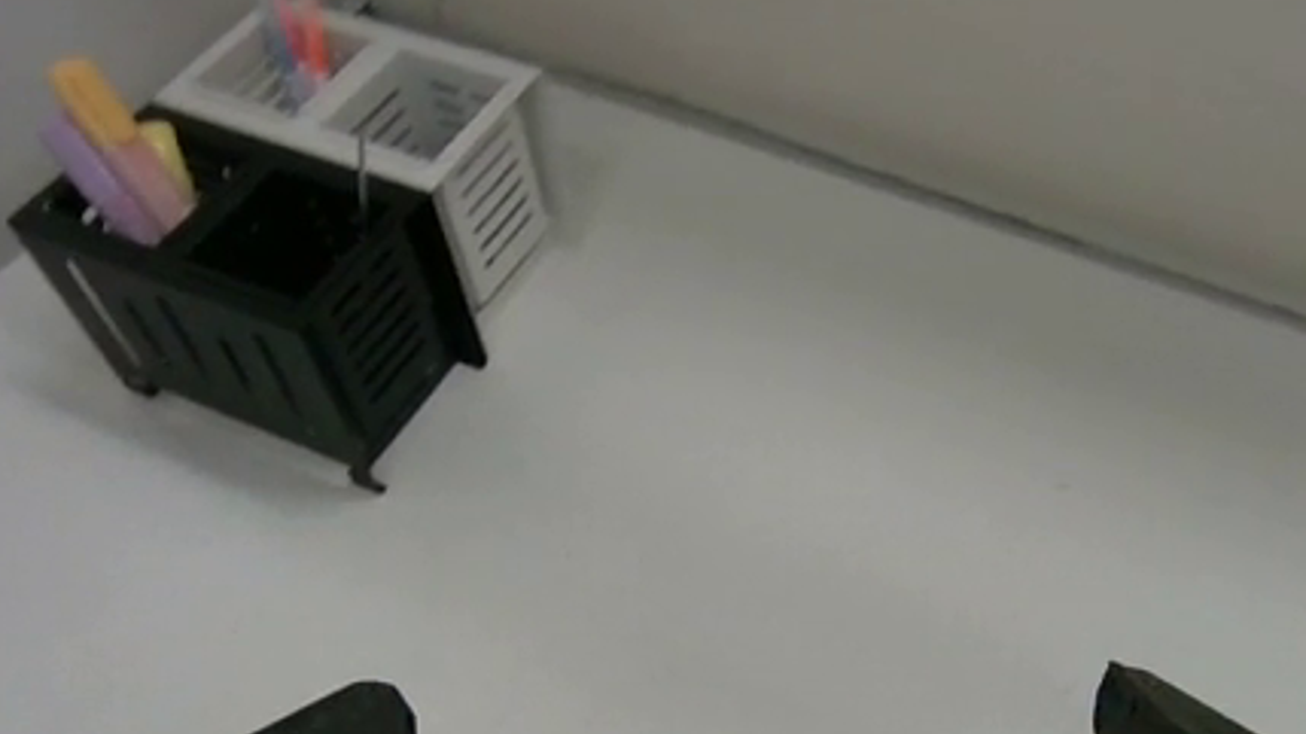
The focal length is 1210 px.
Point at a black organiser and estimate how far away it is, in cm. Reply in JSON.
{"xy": [302, 309], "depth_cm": 55.8}
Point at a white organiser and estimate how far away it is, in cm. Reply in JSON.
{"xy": [430, 108], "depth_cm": 69.3}
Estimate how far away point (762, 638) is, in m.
0.60
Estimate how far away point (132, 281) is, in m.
0.59
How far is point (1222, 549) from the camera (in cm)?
62.7
